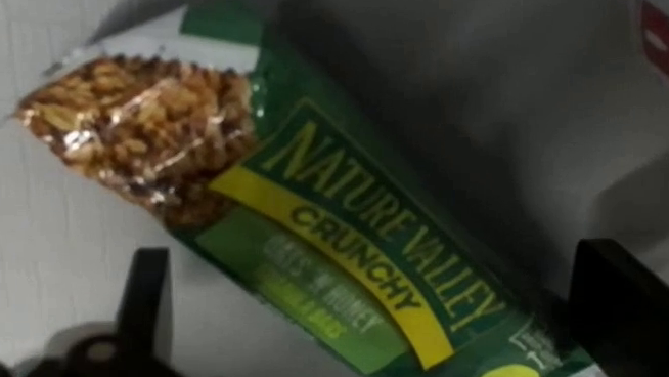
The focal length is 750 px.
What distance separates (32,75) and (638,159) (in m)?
0.13

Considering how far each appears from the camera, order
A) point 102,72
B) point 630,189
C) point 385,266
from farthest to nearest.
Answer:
point 630,189
point 385,266
point 102,72

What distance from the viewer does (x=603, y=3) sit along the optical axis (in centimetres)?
14.8

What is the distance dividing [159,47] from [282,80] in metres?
0.02

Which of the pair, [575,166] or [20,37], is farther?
[575,166]

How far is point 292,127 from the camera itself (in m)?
0.13

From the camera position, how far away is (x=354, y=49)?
0.15m

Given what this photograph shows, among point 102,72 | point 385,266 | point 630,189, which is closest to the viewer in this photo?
point 102,72

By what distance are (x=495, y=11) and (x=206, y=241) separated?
7.0 cm

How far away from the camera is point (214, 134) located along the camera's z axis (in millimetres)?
131

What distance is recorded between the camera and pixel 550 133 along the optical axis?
0.535ft

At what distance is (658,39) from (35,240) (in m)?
0.13

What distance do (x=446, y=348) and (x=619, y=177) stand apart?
5.3cm

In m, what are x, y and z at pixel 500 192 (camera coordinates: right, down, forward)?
(0.036, 0.001, 0.170)

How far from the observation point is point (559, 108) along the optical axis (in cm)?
16.0

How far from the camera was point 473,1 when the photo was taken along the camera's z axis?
0.14m

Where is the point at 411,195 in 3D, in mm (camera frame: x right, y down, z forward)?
(14, 1, 144)

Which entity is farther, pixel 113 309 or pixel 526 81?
pixel 113 309

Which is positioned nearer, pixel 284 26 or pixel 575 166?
pixel 284 26

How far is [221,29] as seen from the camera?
0.12 meters

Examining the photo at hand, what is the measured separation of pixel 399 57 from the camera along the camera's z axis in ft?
0.49

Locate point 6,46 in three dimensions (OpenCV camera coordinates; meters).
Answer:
(-0.064, -0.028, 0.139)
